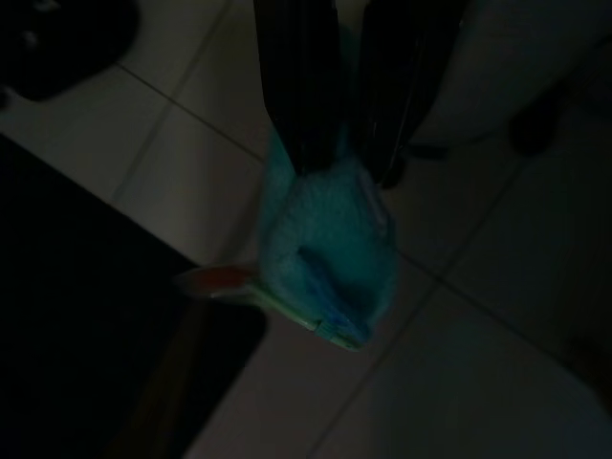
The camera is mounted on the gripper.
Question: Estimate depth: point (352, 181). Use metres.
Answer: The camera sees point (352, 181) at a depth of 0.091 metres.

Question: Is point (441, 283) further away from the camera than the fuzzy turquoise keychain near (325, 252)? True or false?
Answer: true

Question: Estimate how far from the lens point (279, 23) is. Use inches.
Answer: The estimated depth of point (279, 23) from the camera is 2.7 inches.

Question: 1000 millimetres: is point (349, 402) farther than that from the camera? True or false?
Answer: false

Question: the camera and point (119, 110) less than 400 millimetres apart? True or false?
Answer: false

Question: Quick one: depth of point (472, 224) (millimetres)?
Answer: The distance between the lens and point (472, 224) is 671 millimetres.

